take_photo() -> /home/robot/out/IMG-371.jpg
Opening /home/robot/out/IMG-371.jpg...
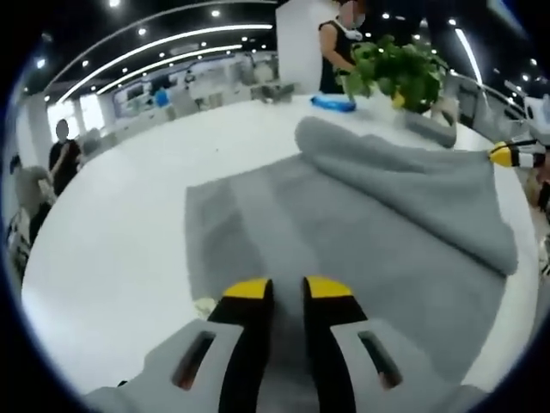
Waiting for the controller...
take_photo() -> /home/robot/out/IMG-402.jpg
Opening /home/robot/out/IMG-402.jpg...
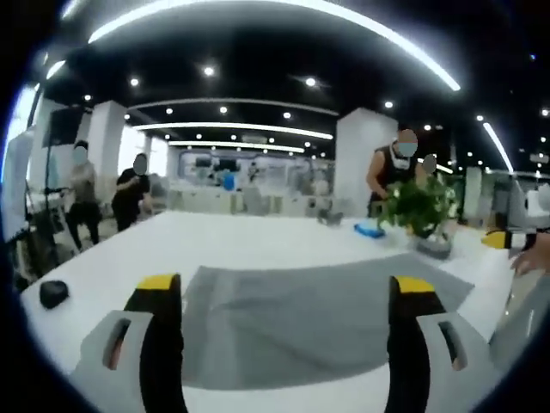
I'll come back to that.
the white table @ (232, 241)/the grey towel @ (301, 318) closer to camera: The grey towel
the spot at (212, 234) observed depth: 713 millimeters
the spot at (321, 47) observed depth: 2023 millimeters
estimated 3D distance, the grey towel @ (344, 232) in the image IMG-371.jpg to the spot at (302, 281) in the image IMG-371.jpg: 62 millimeters
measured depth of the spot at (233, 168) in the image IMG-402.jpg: 5244 millimeters
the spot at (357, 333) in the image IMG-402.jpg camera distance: 228 millimeters
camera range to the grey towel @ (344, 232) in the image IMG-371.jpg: 158 millimeters
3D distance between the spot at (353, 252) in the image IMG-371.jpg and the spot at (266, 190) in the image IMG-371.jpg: 120 millimeters
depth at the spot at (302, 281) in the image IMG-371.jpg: 124 millimeters
